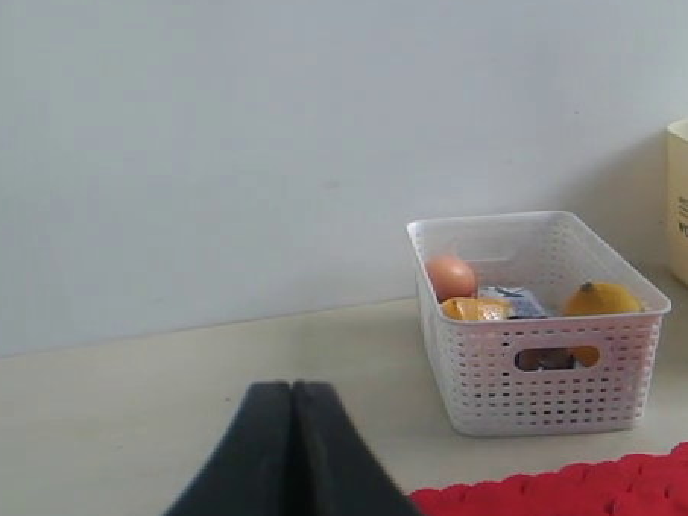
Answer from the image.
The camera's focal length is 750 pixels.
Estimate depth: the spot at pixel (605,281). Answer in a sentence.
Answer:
I'd estimate 51.0 cm.
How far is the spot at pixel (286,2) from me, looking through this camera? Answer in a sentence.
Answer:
It's 54.2 cm away.
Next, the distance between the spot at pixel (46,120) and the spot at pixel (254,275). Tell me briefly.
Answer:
Straight line: 20.4 cm.
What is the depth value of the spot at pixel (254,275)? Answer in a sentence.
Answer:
It's about 62.3 cm away.
